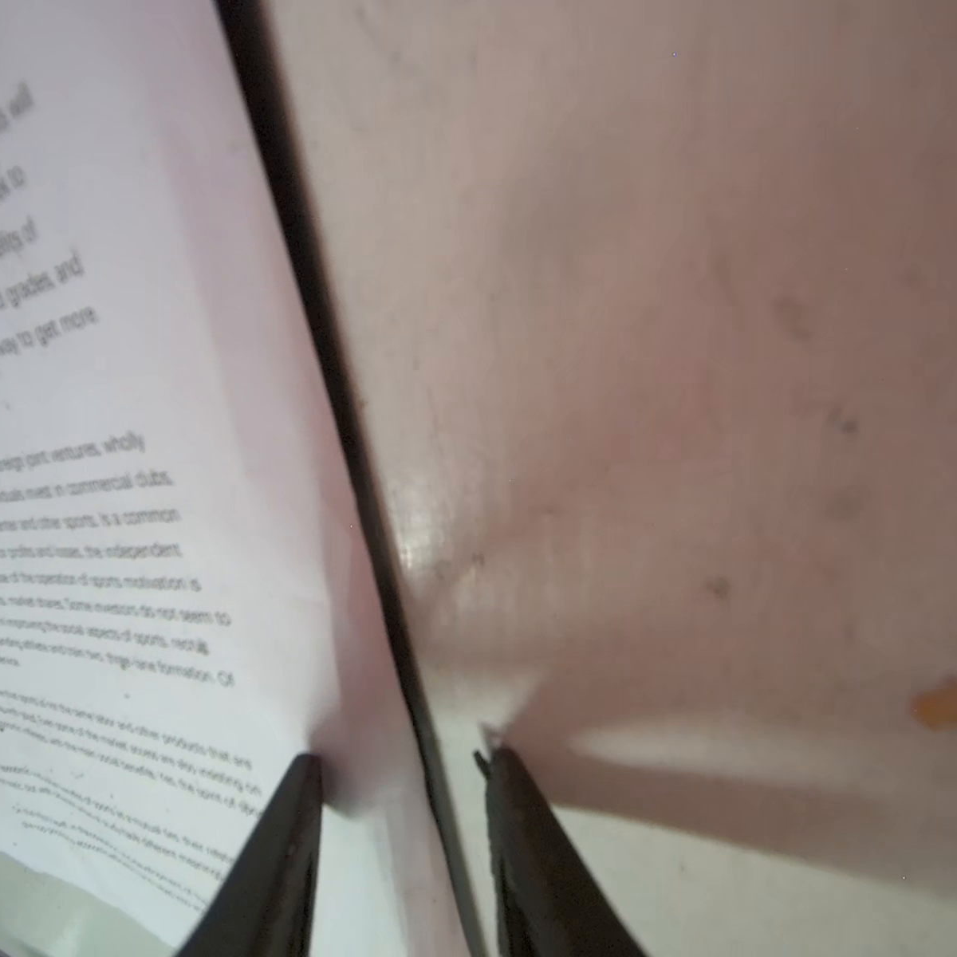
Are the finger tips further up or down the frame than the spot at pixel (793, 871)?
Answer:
Up.
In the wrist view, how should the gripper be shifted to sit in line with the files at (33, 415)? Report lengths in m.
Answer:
0.063 m to the left and 0.054 m up.
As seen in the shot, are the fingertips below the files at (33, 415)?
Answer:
Yes.
